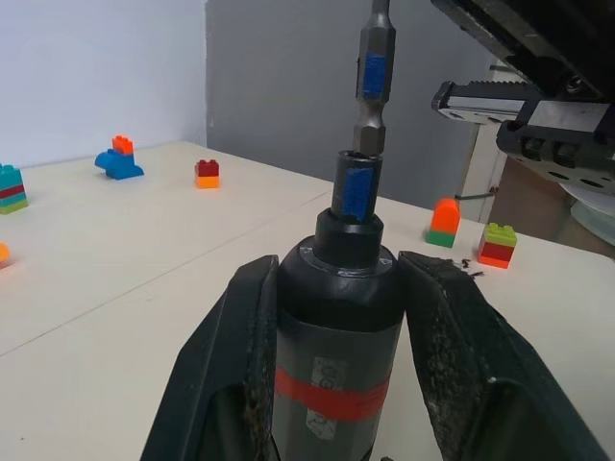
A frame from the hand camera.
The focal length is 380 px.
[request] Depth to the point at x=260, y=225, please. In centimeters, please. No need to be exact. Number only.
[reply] 50
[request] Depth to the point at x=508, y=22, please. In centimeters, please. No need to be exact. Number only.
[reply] 8
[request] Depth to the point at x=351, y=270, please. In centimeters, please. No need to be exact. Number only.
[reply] 9
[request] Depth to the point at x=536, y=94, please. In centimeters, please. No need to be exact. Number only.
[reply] 10
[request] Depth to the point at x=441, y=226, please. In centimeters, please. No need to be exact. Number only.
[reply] 47
